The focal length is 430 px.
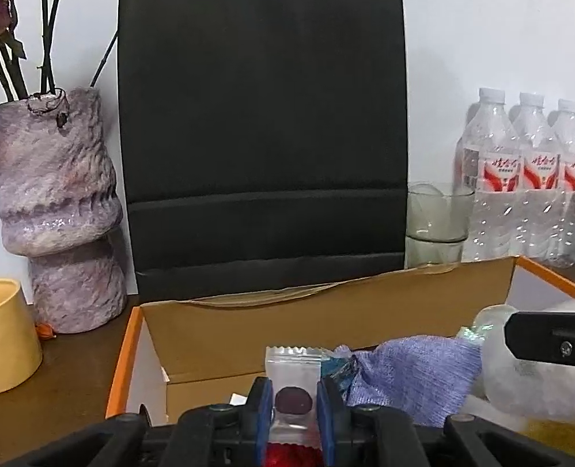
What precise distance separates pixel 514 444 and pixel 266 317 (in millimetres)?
248

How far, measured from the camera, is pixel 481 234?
1.541 ft

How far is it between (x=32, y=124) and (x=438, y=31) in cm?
44.0

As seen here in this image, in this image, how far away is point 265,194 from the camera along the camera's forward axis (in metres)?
0.38

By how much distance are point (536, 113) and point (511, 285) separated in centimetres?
24.0

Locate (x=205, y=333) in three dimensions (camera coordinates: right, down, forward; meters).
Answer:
(-0.061, 0.073, 0.306)

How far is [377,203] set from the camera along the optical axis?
1.247 ft

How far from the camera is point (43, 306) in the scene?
0.39 m

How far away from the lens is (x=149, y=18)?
1.075 feet

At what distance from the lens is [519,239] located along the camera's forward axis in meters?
0.48

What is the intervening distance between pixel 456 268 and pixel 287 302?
14.4cm

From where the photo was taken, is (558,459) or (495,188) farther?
(495,188)

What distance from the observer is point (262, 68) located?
13.75 inches

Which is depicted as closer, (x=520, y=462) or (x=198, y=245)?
(x=520, y=462)

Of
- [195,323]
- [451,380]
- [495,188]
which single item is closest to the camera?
[451,380]

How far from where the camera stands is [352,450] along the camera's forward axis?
9.1 cm

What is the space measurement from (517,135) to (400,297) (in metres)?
0.28

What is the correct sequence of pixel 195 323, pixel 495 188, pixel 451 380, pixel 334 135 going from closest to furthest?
pixel 451 380, pixel 195 323, pixel 334 135, pixel 495 188

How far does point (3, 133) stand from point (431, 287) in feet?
1.30

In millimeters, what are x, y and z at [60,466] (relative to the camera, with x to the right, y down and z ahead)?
(-47, 46, 69)

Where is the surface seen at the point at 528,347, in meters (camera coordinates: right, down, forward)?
(0.090, 0.040, 0.138)

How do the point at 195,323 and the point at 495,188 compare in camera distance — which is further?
the point at 495,188

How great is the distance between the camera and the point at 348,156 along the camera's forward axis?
0.37 m
